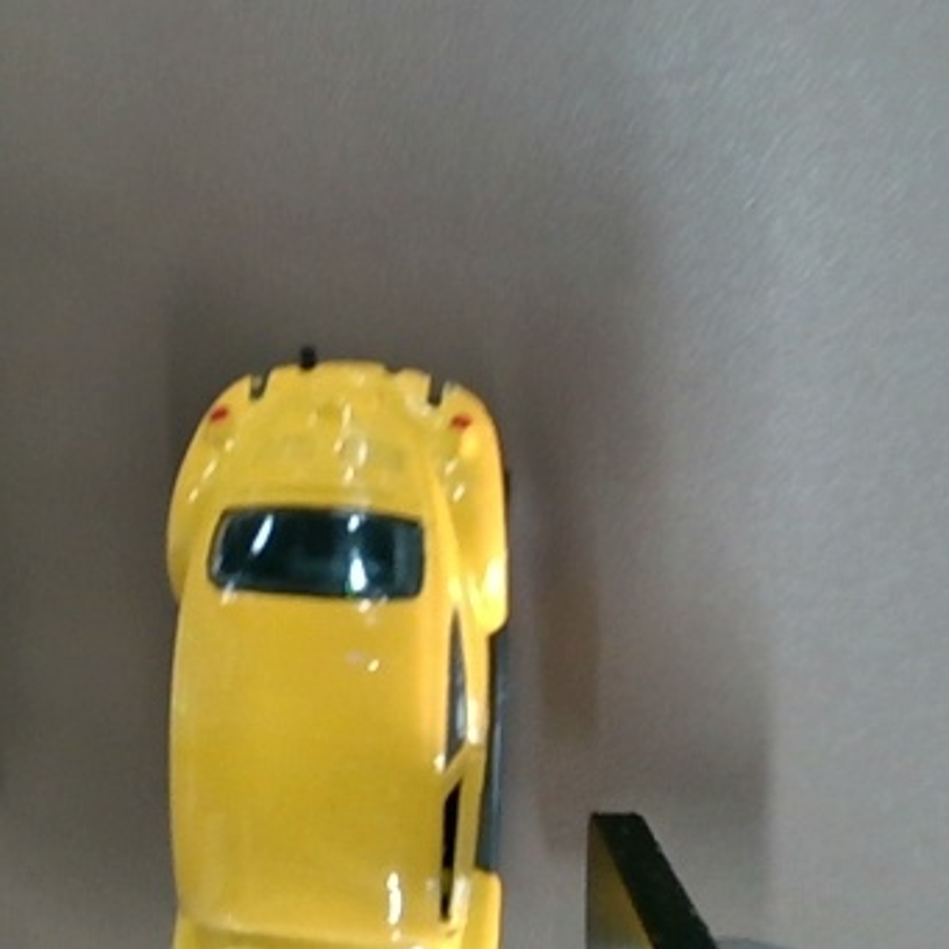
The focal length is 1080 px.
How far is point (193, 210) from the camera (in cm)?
15.5
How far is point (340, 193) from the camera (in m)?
0.15
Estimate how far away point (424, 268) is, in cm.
15.2
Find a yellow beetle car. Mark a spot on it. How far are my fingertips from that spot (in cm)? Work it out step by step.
Where the fingertips would meet: pixel (272, 834), depth ≈ 16.4 cm
Yellow beetle car: pixel (335, 541), depth ≈ 12.7 cm
Forward = object depth - fingertip depth = 12.7 - 16.4 = -3.7 cm
Right of the fingertips ≈ 1.0 cm
Down from the fingertips ≈ -4.9 cm
Straight-line distance = √(forward² + right² + down²) = √((-3.7)² + 1.0² + (-4.9)²) = 6.2 cm
